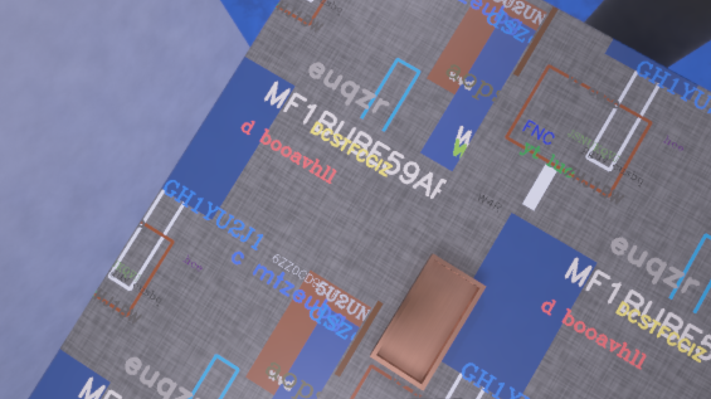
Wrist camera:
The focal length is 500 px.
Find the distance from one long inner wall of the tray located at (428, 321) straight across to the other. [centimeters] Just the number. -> 3.6
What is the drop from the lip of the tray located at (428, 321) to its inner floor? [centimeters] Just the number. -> 0.8
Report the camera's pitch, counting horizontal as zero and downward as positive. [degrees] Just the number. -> 83
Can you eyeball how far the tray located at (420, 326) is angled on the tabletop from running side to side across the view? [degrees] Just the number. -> 58
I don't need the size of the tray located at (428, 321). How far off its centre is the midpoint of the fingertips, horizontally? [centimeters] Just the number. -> 1.6
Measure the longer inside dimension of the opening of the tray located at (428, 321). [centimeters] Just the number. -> 7.5
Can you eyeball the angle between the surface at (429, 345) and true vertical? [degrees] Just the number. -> 90
